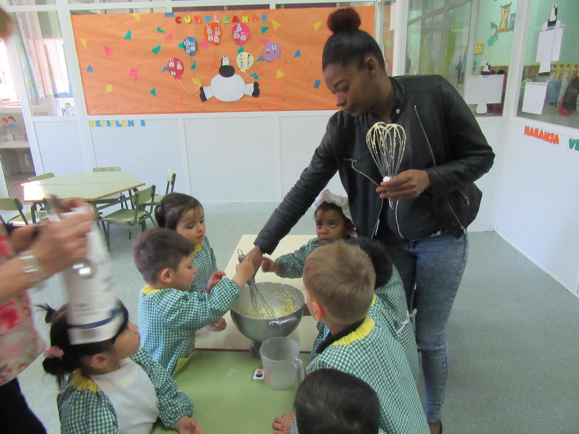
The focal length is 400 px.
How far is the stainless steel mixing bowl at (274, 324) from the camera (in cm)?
125.9
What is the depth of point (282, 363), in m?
1.12
